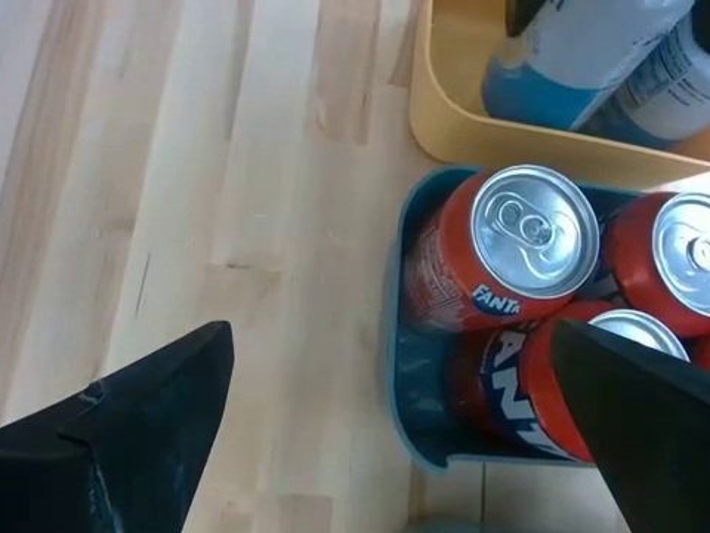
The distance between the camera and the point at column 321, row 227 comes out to 11.8 in.
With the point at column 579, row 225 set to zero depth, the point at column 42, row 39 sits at 4.1 in.
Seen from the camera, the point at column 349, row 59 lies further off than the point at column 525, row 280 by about 5.8 in.
